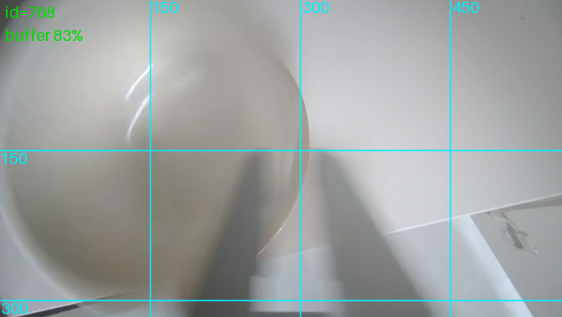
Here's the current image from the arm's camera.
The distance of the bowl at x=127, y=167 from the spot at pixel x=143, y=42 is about 6.5 cm.
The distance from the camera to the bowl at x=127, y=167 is 17.4 cm.
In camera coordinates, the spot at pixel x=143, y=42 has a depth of 15.7 cm.
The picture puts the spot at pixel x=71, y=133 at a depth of 16.2 cm.
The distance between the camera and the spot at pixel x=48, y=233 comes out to 15.0 cm.
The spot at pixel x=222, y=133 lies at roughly 16.6 cm from the camera.
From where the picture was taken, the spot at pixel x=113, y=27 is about 14.8 cm away.
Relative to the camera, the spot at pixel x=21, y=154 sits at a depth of 14.9 cm.
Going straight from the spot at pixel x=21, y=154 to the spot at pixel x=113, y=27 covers 7.4 cm.
